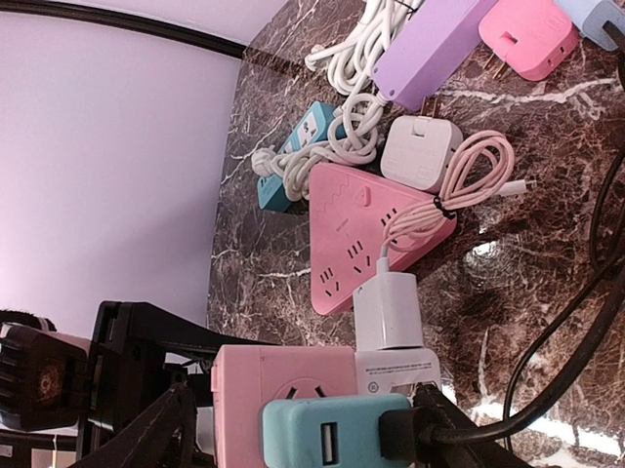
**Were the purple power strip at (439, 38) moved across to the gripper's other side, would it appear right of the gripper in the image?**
No.

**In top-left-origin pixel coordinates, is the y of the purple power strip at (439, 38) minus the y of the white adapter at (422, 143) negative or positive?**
Negative.

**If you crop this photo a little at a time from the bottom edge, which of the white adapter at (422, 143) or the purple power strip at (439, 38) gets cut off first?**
The white adapter.

